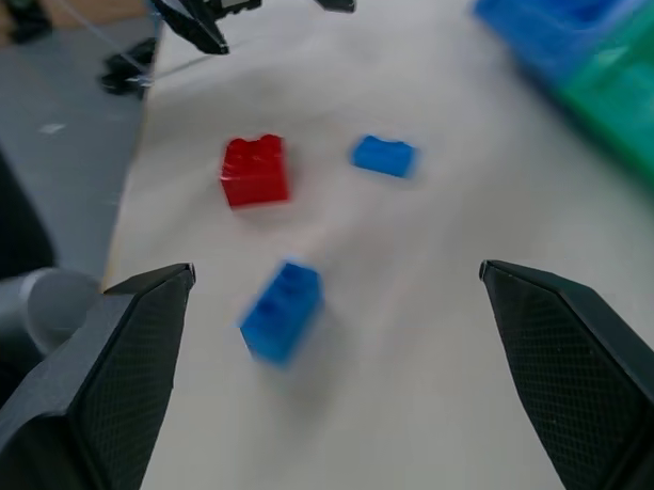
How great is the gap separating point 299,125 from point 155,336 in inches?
8.01

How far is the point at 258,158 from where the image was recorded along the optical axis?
20.8cm

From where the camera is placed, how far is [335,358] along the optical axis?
155 mm

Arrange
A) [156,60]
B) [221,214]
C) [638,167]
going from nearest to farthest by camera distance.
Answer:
[638,167], [221,214], [156,60]

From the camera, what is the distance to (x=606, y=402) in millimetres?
62

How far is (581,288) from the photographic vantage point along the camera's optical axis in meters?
0.077

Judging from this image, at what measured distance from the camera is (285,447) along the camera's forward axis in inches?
5.28

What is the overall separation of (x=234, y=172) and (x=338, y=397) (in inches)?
4.54

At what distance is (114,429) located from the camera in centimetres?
6.1

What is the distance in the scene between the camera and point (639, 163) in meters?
0.171

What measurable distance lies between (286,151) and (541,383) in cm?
19.4

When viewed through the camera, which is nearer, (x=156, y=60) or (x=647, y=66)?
(x=647, y=66)

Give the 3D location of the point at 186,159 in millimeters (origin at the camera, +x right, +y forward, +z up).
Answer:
(-83, 246, 50)

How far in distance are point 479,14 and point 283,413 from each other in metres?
0.270

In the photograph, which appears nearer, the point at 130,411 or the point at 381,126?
the point at 130,411

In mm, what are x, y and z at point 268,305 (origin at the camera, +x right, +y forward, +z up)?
(-21, 150, -21)

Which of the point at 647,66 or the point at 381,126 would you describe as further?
the point at 381,126

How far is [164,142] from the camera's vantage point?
10.23 inches

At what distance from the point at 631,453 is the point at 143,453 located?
2.91 inches

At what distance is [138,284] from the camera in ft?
0.257

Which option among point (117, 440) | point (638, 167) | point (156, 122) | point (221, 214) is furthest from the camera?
point (156, 122)

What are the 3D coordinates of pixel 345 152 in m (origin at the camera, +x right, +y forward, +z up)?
(0.010, 0.238, 0.053)

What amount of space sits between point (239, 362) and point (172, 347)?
0.074 meters
